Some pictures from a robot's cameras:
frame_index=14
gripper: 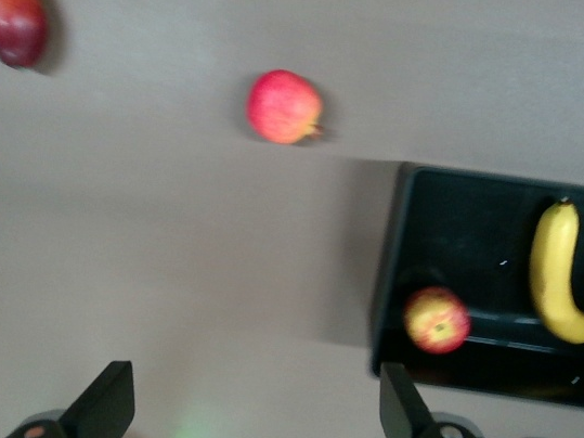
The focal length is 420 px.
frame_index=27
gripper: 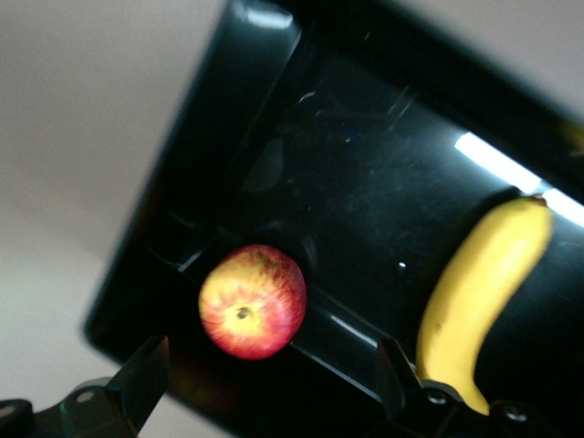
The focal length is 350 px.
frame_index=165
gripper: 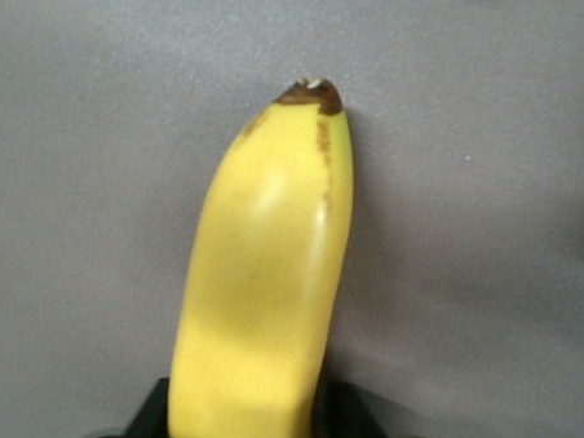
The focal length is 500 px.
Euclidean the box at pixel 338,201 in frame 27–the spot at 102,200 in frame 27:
200 millimeters.
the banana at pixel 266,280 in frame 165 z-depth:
122 millimeters.
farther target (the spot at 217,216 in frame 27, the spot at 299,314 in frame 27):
The spot at 217,216 in frame 27.
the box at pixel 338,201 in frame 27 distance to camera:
262 millimeters.
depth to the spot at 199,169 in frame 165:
149 millimeters.
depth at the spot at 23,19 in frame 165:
152 millimeters.
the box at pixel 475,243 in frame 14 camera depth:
524 millimeters.
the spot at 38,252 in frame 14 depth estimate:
568 millimeters.
